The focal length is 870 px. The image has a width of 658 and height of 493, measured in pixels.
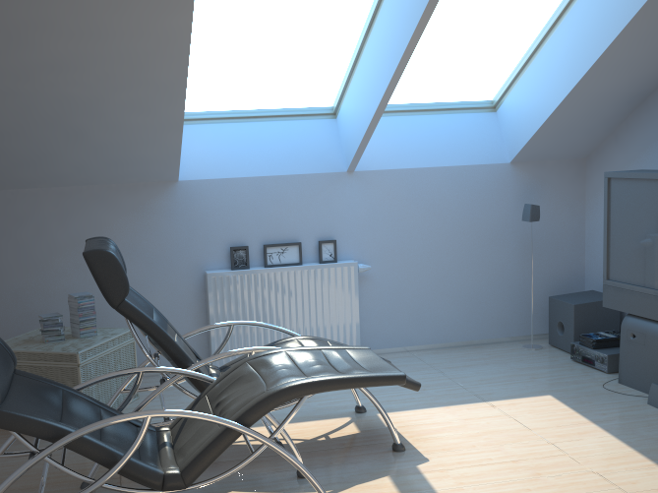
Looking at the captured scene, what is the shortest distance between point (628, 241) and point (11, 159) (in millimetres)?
4240

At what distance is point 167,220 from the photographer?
6.64 metres

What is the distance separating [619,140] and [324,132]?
231 centimetres

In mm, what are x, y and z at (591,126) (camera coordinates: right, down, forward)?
(2021, -921, 6885)

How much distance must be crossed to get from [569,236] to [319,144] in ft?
7.51

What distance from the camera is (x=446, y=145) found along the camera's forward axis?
7239mm

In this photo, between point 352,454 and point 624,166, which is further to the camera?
point 624,166

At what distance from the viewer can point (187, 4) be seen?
15.4 feet

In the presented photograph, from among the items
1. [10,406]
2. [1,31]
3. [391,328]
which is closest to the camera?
[10,406]

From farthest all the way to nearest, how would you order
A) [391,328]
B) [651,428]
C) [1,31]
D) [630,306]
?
[391,328], [630,306], [651,428], [1,31]

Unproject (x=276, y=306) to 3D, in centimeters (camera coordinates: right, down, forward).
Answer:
(-41, 47, 679)

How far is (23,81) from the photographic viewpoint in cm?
510

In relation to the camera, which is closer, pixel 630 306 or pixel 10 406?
pixel 10 406

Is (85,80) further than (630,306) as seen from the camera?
No

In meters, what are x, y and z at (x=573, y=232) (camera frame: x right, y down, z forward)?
(2.07, -0.11, 7.49)

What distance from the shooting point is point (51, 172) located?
6191 millimetres

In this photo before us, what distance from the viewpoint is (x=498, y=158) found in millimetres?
7276

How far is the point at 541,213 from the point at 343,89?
1994 mm

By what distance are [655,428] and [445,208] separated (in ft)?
8.69

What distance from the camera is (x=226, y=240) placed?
6.77m

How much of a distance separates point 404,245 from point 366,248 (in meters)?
0.32

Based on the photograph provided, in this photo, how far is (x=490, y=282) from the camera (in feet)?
24.1

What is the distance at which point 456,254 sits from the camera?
7.25m
